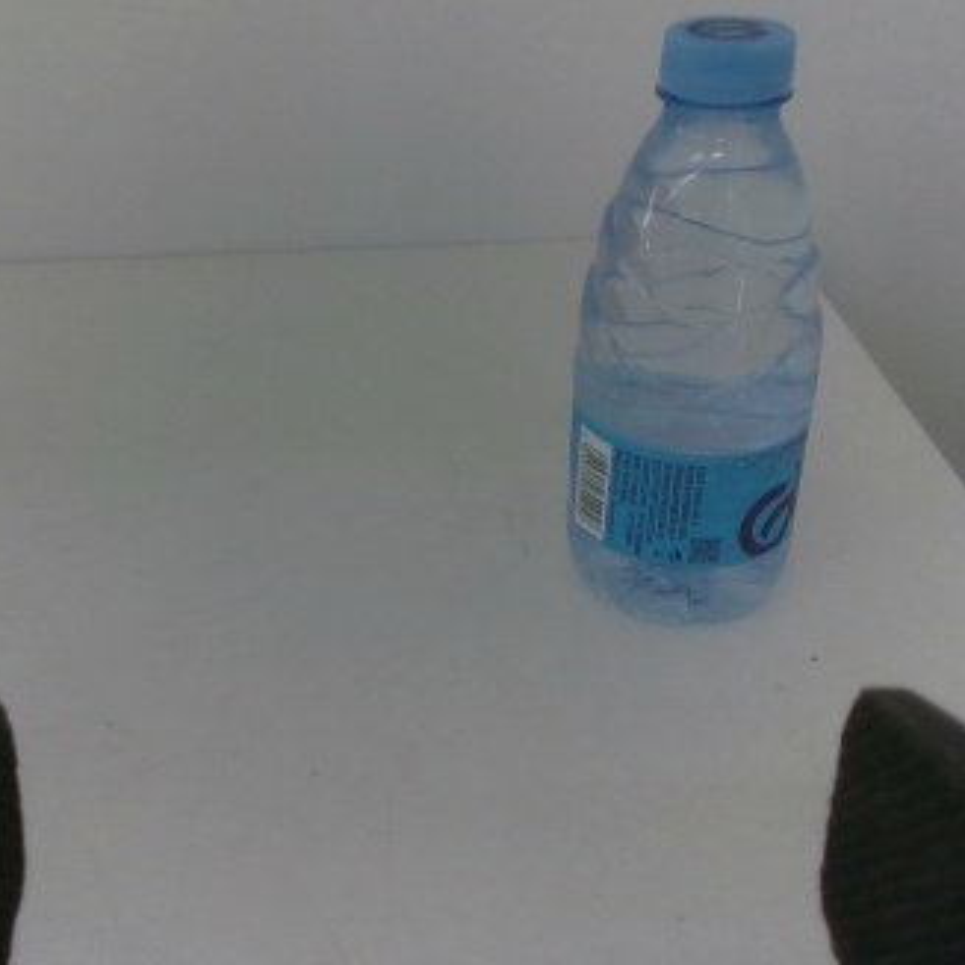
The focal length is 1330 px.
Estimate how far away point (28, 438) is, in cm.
50.2
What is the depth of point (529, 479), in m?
0.468
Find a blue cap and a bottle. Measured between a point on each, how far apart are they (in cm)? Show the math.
Blue cap: pixel (724, 51), depth ≈ 30.9 cm
Bottle: pixel (697, 331), depth ≈ 34.4 cm
Gap across the image ≈ 6.2 cm
Depth gap = 34.4 − 30.9 = 3.5 cm
Total distance = √(gap across the image² + depth gap²) = √(6.2² + 3.5²) = 7.1 cm
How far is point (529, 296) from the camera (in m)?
0.600
